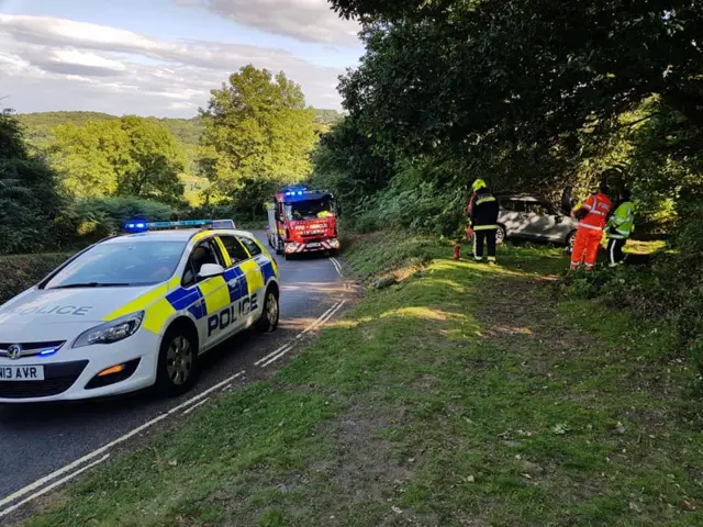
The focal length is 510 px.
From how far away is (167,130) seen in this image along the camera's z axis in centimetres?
5484

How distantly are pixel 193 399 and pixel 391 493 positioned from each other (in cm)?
313

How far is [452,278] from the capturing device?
10367 millimetres

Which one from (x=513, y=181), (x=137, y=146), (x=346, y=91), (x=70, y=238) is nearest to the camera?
(x=346, y=91)

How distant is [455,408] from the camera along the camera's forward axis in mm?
4414

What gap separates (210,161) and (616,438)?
5002cm

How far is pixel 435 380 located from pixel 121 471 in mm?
2896

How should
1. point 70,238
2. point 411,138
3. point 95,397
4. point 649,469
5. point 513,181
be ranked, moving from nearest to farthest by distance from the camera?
point 649,469, point 95,397, point 411,138, point 513,181, point 70,238

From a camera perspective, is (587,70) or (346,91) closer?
(587,70)

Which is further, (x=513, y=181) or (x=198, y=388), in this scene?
(x=513, y=181)

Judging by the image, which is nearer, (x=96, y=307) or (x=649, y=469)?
(x=649, y=469)

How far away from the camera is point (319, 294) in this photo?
12.3 m

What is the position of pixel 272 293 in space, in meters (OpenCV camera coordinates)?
(-1.29, 0.50, 8.43)

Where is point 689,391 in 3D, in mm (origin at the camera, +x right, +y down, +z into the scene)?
(2971, 1126, 4512)

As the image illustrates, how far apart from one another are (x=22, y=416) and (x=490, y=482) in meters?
4.58

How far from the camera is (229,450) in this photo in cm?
416

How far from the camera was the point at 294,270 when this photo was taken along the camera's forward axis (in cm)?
1717

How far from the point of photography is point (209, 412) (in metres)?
5.10

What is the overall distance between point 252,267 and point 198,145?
4698 centimetres

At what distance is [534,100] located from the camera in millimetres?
7367

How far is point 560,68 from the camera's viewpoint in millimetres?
6789

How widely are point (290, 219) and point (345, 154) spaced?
10.0m

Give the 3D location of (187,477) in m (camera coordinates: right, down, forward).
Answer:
(-1.19, 1.55, 3.71)
